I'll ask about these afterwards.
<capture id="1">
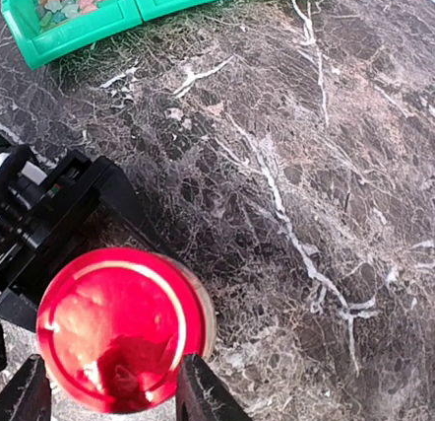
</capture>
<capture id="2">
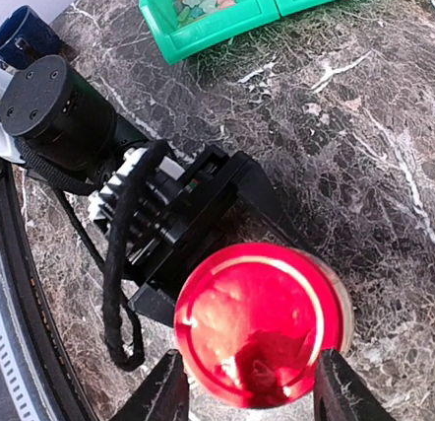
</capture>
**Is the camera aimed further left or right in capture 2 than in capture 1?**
Left.

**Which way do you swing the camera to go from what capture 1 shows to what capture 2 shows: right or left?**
Left.

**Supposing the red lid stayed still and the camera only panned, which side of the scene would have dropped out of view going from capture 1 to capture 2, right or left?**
Right.

